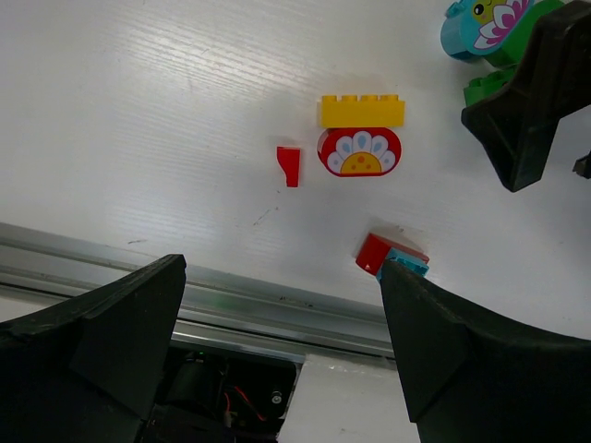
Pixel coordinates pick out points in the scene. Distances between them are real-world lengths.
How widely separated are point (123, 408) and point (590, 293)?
449mm

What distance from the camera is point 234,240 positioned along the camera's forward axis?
1.099ft

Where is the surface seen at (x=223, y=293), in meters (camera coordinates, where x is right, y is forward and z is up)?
(-0.072, 0.360, -0.069)

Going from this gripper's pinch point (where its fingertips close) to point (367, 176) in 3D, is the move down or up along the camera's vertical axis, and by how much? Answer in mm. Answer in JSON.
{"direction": "up", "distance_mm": 55}

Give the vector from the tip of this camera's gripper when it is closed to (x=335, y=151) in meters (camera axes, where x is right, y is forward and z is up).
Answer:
(0.037, 0.133, 0.074)

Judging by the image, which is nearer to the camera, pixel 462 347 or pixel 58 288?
pixel 462 347

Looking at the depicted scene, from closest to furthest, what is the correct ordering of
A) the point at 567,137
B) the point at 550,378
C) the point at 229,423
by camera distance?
the point at 550,378, the point at 567,137, the point at 229,423

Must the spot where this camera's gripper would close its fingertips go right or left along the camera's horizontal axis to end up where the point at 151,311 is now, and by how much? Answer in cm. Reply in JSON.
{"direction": "left", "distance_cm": 4.0}

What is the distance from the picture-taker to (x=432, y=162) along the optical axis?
32.1 centimetres

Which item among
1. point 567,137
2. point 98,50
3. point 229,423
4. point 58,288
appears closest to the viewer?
point 98,50

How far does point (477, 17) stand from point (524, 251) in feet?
0.724

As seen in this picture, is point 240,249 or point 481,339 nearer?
point 481,339

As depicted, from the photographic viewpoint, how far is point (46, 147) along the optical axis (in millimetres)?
300

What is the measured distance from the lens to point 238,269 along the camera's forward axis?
34.5cm

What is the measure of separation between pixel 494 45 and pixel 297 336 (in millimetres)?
314

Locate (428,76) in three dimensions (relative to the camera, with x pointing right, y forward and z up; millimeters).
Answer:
(110, 298, 123)

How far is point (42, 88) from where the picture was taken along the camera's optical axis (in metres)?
0.286

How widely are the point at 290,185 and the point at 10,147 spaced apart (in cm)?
23.5

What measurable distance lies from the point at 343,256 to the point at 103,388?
27.3 centimetres

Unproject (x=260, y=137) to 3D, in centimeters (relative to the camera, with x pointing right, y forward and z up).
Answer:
(-2.9, 30.7, 7.3)

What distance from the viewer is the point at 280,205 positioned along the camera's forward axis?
0.326 m

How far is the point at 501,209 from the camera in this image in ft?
1.110

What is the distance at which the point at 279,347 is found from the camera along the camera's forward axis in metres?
0.378

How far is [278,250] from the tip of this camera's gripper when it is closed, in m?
0.191

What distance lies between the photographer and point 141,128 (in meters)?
0.299

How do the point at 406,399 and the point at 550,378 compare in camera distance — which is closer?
the point at 550,378

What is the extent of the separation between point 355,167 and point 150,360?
0.707 ft
